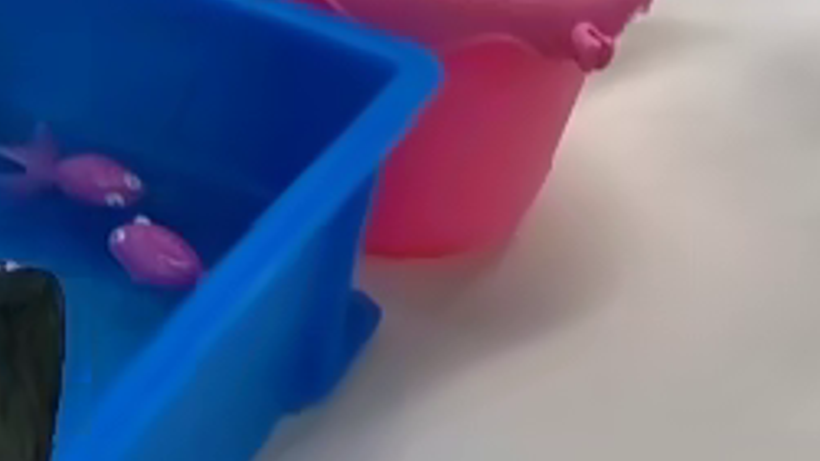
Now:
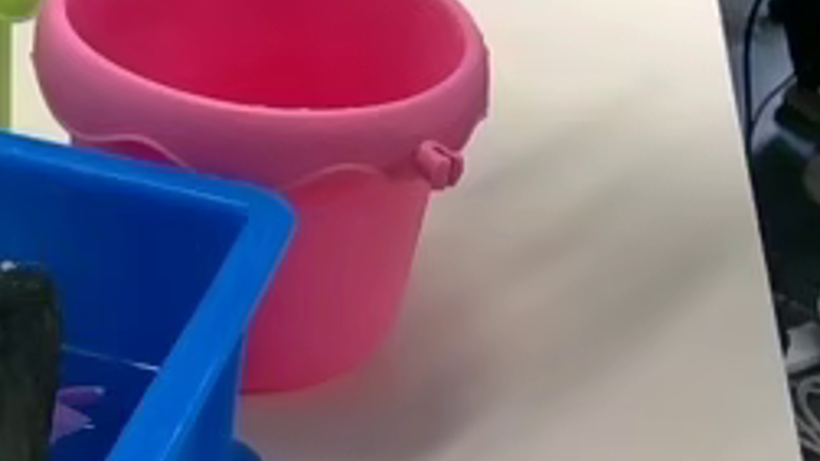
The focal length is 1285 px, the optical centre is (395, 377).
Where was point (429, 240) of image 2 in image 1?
[578, 126]
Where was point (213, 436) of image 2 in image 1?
[333, 278]
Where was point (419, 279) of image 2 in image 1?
[564, 175]
